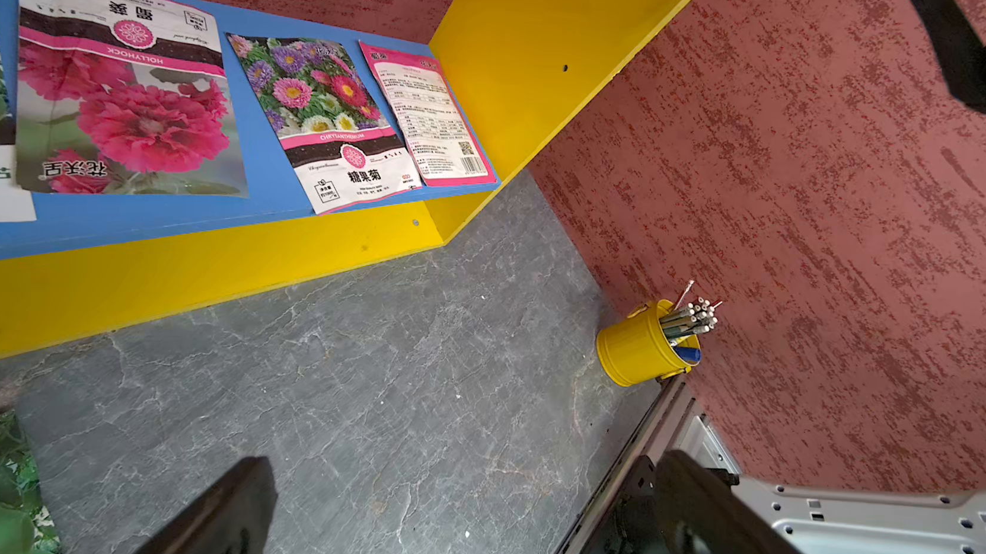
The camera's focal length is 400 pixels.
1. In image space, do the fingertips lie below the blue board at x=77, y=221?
yes
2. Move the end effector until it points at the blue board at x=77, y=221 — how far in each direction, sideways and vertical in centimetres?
left 21 centimetres; up 0 centimetres
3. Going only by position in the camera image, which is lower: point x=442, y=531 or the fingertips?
point x=442, y=531
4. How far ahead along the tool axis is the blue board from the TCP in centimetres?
14 centimetres
